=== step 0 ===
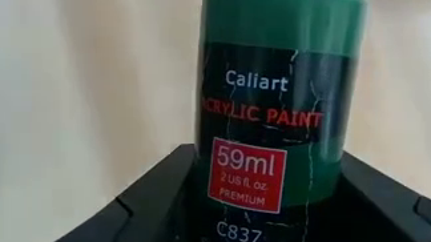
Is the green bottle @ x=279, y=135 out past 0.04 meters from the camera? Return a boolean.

true

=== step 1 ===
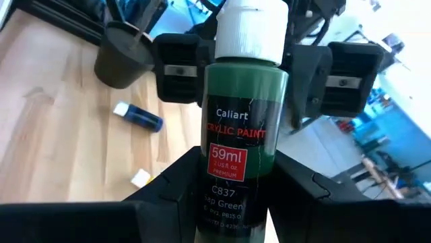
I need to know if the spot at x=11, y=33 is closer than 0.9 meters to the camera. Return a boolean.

true

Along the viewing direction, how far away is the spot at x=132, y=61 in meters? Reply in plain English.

0.429 meters or so.

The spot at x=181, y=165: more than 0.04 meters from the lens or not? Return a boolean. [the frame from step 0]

true

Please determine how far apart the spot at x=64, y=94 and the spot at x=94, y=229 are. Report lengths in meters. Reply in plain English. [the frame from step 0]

About 0.177 meters, straight-line.

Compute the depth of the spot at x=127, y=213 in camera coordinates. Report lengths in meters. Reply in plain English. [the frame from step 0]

Maybe 0.071 meters.

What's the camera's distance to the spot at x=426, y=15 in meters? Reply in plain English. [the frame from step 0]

I'd say 0.263 meters.

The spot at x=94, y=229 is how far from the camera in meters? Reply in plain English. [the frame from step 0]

It's roughly 0.067 meters from the lens.

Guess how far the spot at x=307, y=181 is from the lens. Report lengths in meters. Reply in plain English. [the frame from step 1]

The spot at x=307, y=181 sits about 0.071 meters away.

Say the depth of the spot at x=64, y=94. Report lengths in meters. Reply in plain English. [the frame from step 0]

The depth is 0.230 meters.

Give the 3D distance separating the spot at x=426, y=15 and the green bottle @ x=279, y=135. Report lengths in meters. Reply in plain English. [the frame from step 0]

Around 0.231 meters, point to point.

